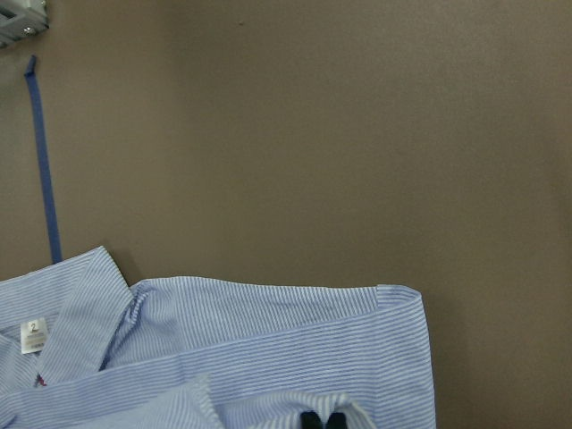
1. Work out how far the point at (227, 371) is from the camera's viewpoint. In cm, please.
27.6
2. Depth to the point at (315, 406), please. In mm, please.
166
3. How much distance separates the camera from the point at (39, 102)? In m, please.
0.337
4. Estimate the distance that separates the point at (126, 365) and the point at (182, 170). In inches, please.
5.8
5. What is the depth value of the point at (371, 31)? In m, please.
0.266
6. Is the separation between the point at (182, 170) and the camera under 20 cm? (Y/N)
N.
